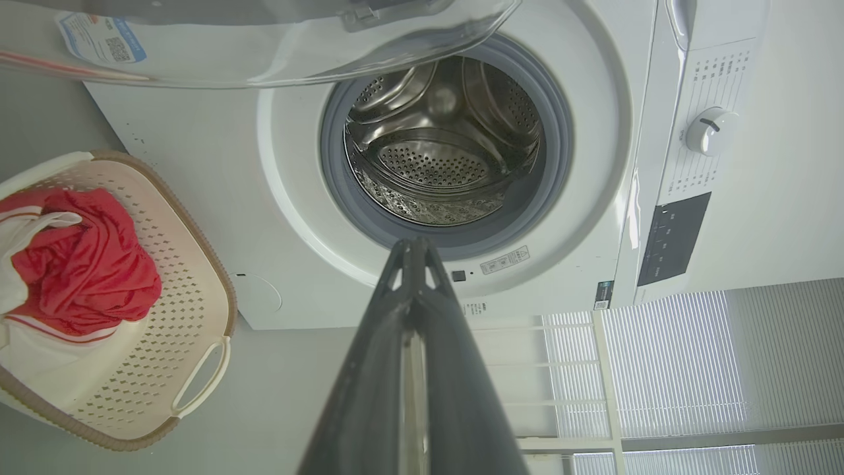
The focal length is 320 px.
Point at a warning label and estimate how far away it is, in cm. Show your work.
Pixel: (519, 254)
Edges: (482, 271), (527, 251)
Span in pixels = √((527 - 482)² + (271 - 251)²) = 49 px
True span ≈ 8.2 cm
Distance from the camera = focal length · true span / span in pixels = 320 · 8.2 / 49 = 53.6 cm
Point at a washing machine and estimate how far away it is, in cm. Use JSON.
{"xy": [488, 149], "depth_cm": 76.8}
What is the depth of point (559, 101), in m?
0.39
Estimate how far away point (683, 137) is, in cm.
39.4
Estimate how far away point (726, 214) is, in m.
0.47
